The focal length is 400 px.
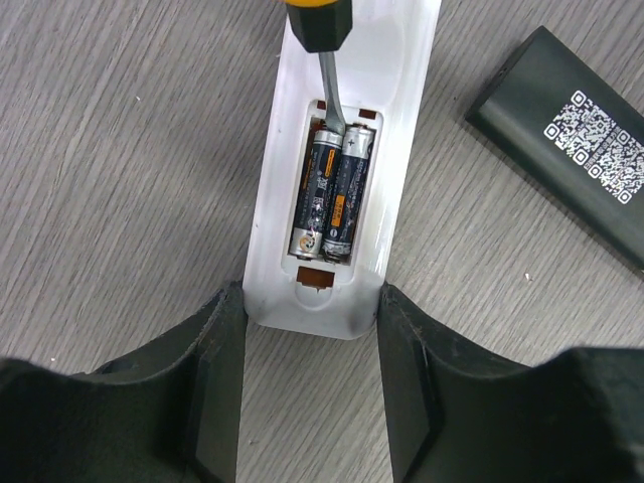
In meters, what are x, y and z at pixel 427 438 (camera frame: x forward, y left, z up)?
(0.076, -0.020, -0.037)

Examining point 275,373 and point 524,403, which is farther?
point 275,373

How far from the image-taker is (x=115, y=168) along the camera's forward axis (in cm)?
14.5

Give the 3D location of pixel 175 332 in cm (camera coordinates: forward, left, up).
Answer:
(9.5, 3.6, -2.1)

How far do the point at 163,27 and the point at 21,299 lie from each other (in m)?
0.115

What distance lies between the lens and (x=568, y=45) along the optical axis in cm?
14.5

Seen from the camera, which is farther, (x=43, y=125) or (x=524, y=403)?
(x=43, y=125)

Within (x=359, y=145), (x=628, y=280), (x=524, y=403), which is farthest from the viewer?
(x=628, y=280)

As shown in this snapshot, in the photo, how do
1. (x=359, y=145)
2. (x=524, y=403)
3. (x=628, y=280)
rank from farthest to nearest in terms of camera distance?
1. (x=628, y=280)
2. (x=359, y=145)
3. (x=524, y=403)

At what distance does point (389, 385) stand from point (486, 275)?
67 mm

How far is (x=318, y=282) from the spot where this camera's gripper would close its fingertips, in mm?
16

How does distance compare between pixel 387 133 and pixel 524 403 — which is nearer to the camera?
pixel 524 403

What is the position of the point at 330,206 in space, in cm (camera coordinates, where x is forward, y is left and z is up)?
(13.2, -0.3, 1.2)

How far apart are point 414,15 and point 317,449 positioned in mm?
165

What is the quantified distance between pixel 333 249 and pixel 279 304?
0.027 metres

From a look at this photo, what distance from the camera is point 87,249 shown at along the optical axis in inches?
5.83

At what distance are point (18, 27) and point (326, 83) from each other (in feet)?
0.378

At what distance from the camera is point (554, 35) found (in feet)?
0.473

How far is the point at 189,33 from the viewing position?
5.49 inches

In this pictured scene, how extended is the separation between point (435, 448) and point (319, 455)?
10.6 centimetres

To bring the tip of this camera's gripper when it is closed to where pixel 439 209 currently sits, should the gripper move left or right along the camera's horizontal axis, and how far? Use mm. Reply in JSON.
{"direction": "right", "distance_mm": 48}

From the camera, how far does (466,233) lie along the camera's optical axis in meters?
0.153

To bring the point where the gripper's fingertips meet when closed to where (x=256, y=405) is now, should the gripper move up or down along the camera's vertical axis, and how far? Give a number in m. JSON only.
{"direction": "down", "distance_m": 0.047}

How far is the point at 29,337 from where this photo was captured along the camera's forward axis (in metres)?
0.152

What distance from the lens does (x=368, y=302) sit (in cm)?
13.7

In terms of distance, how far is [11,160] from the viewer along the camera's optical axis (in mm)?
143

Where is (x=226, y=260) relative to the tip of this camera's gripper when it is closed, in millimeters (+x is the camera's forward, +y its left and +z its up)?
(1, 33, 12)
